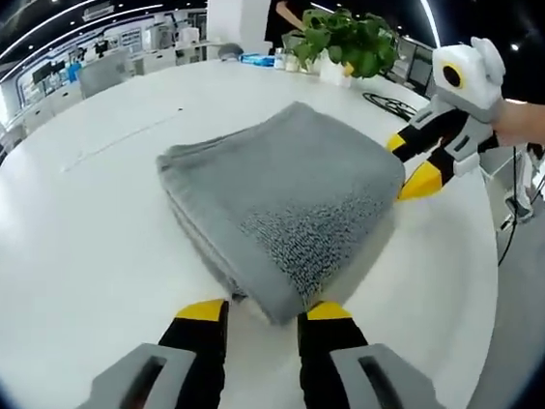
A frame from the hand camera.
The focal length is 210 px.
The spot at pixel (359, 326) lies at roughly 11.8 cm from the camera.
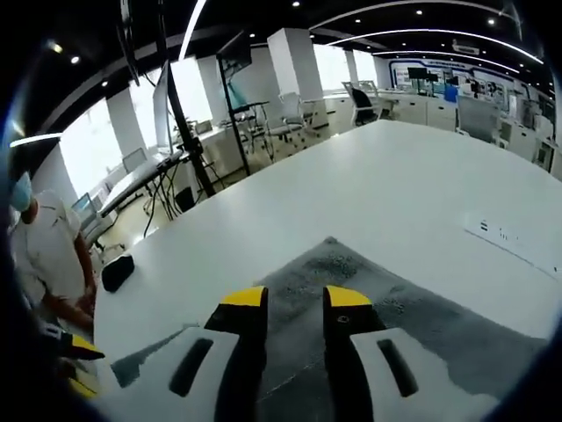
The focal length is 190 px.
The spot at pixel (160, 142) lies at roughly 50.0 cm from the camera.
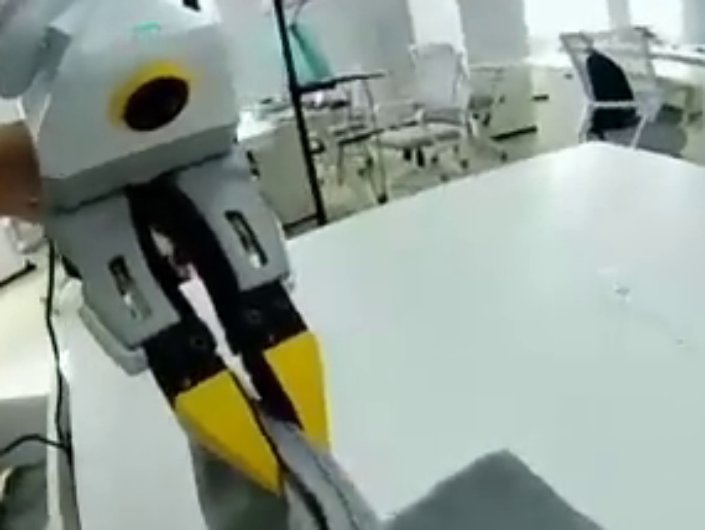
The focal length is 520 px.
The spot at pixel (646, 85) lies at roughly 237.5 cm from the camera.
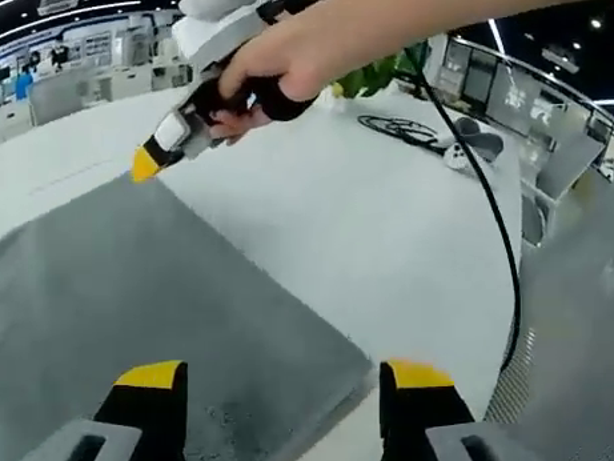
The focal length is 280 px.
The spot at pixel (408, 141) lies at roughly 60.7 cm from the camera.
